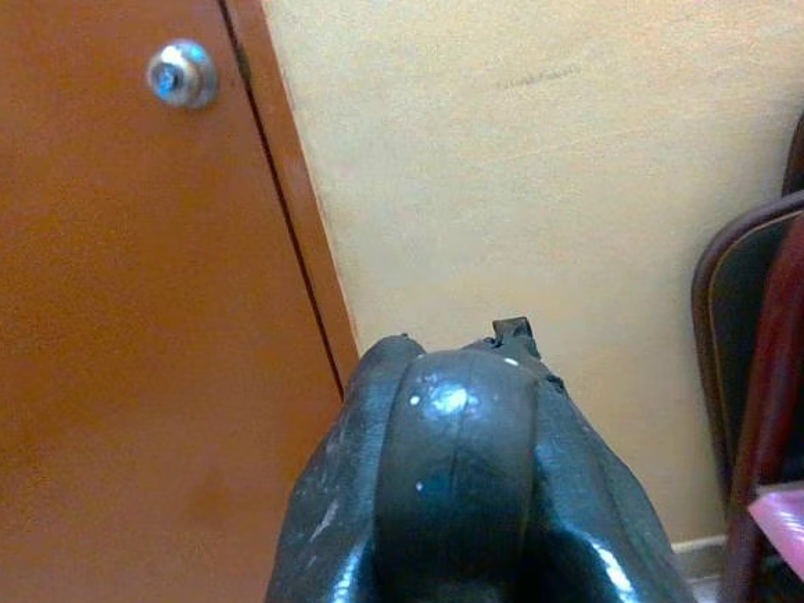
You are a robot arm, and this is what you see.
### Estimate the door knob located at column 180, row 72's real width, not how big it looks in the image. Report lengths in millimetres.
67

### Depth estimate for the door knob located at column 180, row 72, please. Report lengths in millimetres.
537

